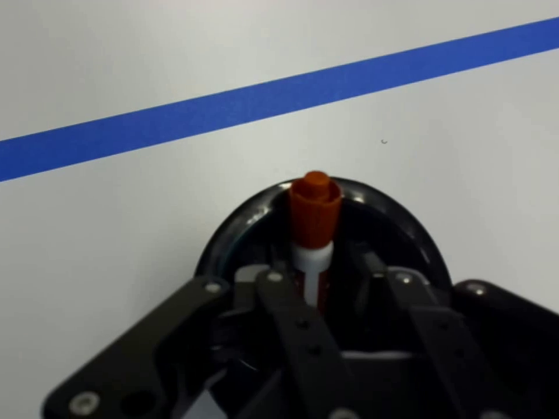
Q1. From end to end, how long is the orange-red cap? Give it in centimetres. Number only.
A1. 2.7

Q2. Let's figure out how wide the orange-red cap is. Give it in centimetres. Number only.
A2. 1.7

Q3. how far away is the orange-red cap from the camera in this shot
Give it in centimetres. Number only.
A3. 14.3

